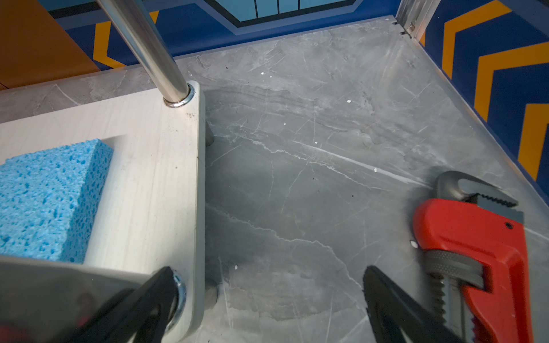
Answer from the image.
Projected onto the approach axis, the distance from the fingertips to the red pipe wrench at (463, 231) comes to 47 millimeters.
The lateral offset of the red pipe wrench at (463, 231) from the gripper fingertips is 145 millimeters right.
